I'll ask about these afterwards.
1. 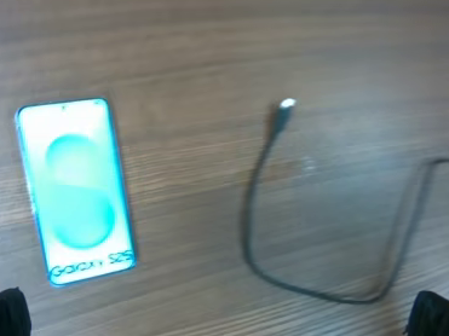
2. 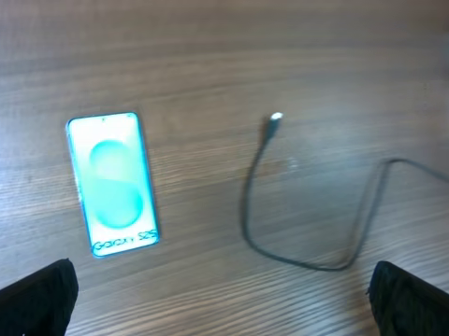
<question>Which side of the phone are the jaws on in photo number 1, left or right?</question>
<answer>right</answer>
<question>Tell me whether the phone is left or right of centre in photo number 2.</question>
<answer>left</answer>
